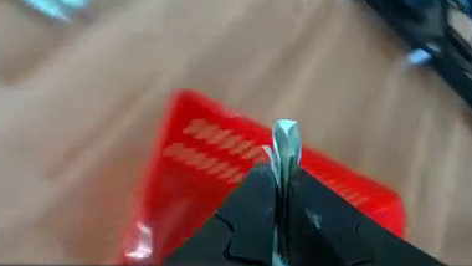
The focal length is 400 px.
<question>left or right of the gripper, the red basket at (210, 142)?</question>
<answer>left</answer>
<question>How much further along its pointing direction must the tool tip go to reach the level of the red basket? Give it in meters. Roughly is fine.</question>
<answer>approximately 0.11 meters</answer>
